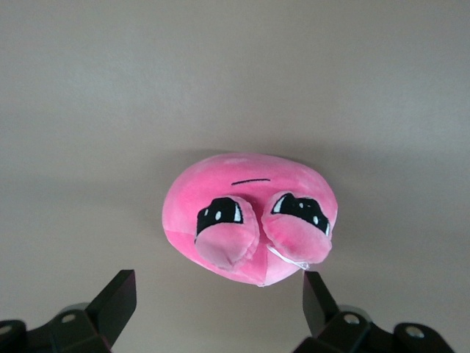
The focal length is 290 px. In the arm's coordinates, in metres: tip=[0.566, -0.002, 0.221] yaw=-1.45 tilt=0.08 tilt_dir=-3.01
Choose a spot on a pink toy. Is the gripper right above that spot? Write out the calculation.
Pink toy: pixel (250, 220)
Going straight down, the gripper lands at: (222, 259)
Offset right in the picture: about 0.020 m
Offset up in the picture: about 0.024 m
Picture right, in the arm's axes = (cos(yaw), sin(yaw)) = (cos(-1.45), sin(-1.45)) = (0.121, -0.993)
Picture up, in the arm's axes = (-sin(yaw), cos(yaw)) = (0.993, 0.121)
Move = offset right * picture right + offset up * picture up = 0.020 * (0.121, -0.993) + 0.024 * (0.993, 0.121) = (0.026, -0.017) m
Target = tip + move = (0.566, -0.002) + (0.026, -0.017) = (0.592, -0.019) m
Length of the move = sqrt(0.026^2 + (-0.017)^2) = 0.031 m
Lined up (within 0.02 m)? 0.031 >= 0.02, so no
